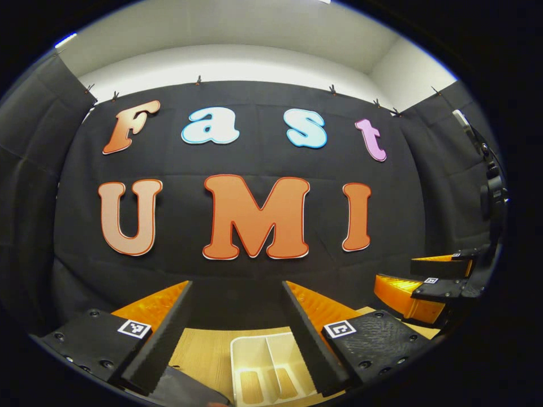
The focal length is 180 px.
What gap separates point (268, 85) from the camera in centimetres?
71.9

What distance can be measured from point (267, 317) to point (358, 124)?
1126 millimetres

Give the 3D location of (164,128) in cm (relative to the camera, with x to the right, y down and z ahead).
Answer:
(-40.8, -34.8, 56.9)

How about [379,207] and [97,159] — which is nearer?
[97,159]

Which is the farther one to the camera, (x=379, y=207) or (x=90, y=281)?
(x=379, y=207)

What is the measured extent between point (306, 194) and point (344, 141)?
0.384 meters

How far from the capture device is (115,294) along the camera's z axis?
1.414 ft

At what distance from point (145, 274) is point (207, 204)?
38.2 centimetres

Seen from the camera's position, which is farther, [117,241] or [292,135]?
[292,135]

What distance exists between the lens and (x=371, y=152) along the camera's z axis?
807 mm

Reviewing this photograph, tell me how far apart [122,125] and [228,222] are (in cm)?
67.8

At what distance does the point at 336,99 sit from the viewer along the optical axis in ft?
2.688

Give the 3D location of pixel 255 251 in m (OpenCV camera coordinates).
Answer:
(-0.048, 0.185, 0.590)

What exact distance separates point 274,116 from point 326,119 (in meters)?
0.263

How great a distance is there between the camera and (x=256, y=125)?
2.184ft

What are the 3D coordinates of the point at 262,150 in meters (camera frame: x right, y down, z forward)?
(-0.027, -0.228, 0.655)

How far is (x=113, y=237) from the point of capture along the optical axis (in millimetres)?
466

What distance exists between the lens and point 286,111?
2.333 ft

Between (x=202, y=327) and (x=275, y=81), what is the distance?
53.88 inches

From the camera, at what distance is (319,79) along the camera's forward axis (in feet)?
2.829

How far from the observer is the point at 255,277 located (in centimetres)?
58.8
